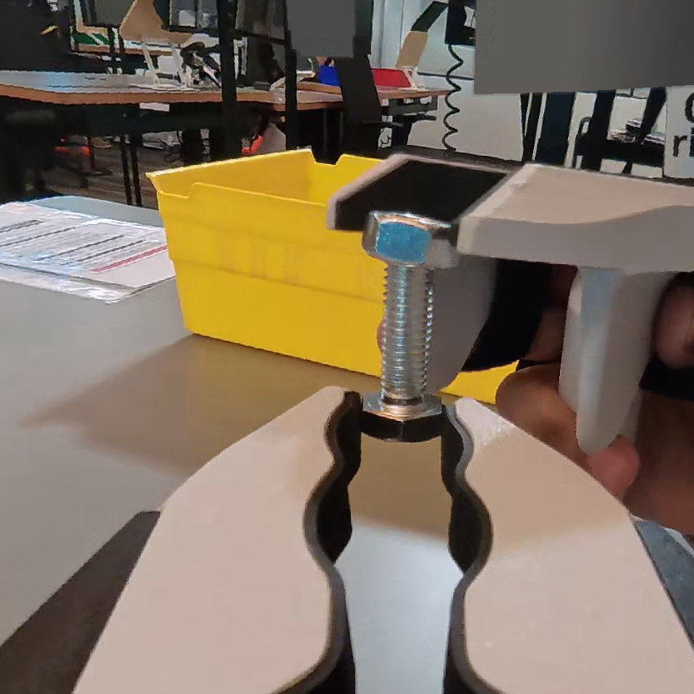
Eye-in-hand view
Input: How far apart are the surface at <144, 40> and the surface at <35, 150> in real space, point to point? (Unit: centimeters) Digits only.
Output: 54.1
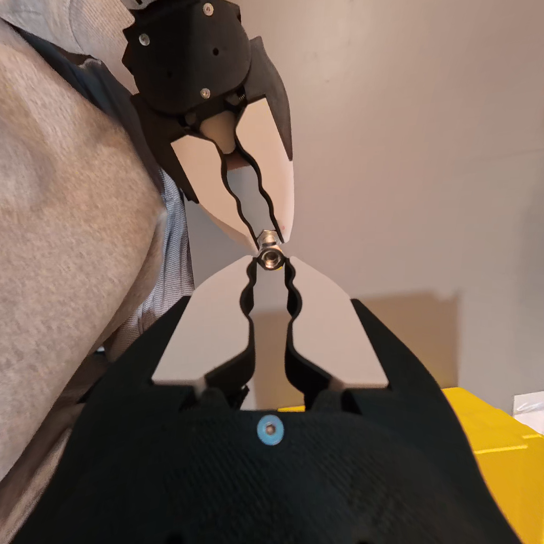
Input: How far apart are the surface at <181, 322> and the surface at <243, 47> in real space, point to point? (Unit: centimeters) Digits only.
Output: 16.3
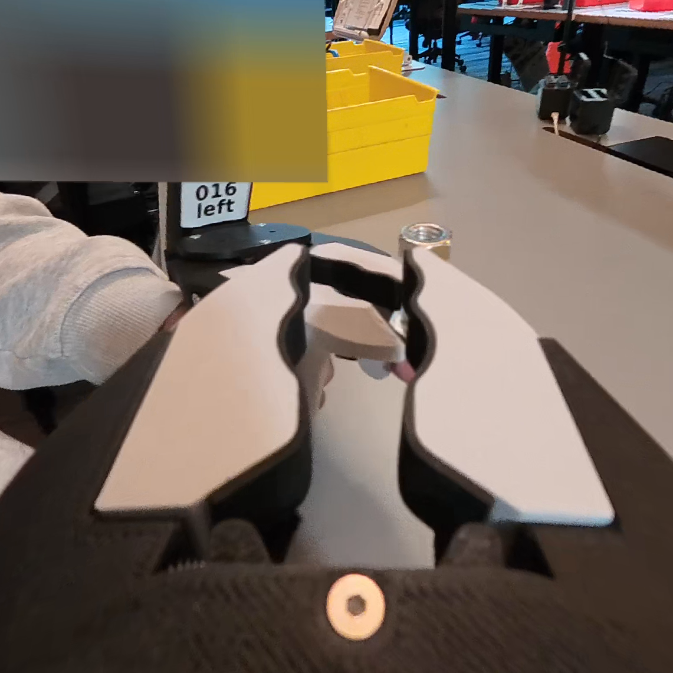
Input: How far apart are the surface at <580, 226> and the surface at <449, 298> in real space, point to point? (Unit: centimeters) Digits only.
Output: 42.7
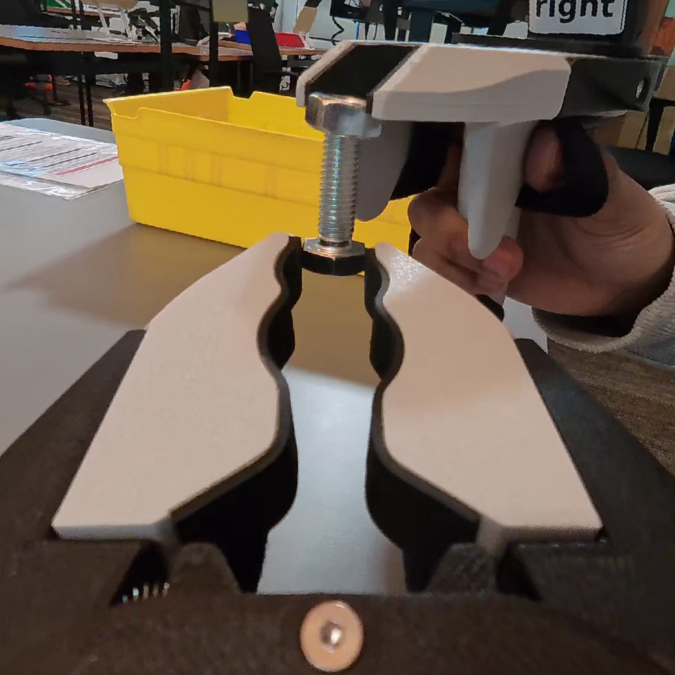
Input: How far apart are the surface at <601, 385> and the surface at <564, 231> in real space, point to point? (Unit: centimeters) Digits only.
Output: 160.4
